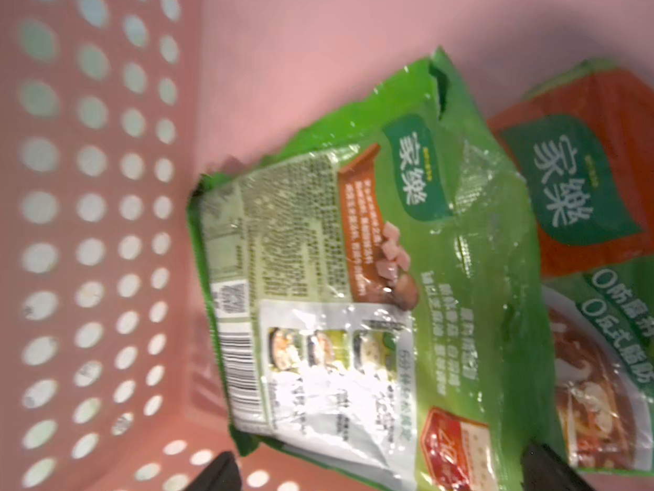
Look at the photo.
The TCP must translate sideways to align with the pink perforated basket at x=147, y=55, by 85 millimeters to the left.
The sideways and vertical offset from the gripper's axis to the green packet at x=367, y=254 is 2 millimeters to the left and 39 millimeters up.
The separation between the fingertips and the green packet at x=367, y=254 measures 54 millimeters.
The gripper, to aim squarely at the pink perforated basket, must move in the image up.
